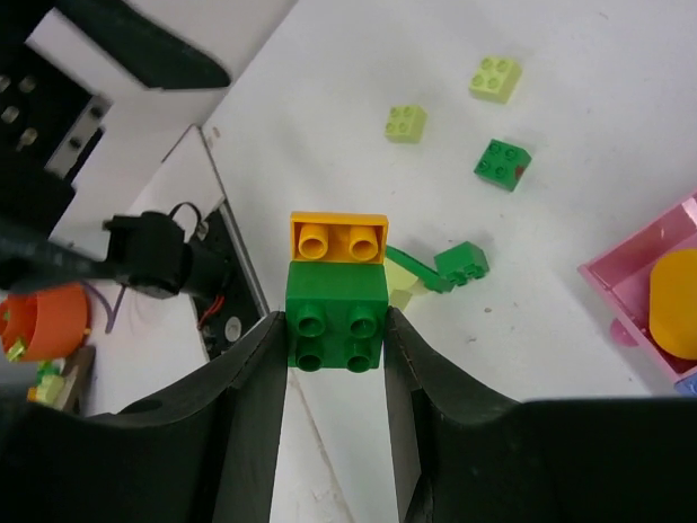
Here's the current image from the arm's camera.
<question>Please tell me the depth of the dark green lego located at (x=335, y=321) as seen from the camera.
A. 6.4 centimetres
B. 14.0 centimetres</question>
<answer>B</answer>
<question>What's the spatial distance between the orange-yellow lego located at (x=340, y=236) and point (x=298, y=200)?
A. 136.3 centimetres
B. 73.1 centimetres
C. 39.2 centimetres</question>
<answer>C</answer>
<question>Camera-wise, the green brick located at (x=502, y=164) or point (x=26, y=186), which is closer?
A. point (x=26, y=186)
B. the green brick located at (x=502, y=164)</question>
<answer>A</answer>
<question>For this image, is the camera closer to the orange-yellow lego located at (x=340, y=236) or not, when compared with point (x=488, y=494)?
A. No
B. Yes</question>
<answer>A</answer>
<question>Distance of point (x=478, y=218) from the lens?
A. 79.3 centimetres
B. 37.9 centimetres
C. 18.1 centimetres
D. 165.9 centimetres</question>
<answer>B</answer>
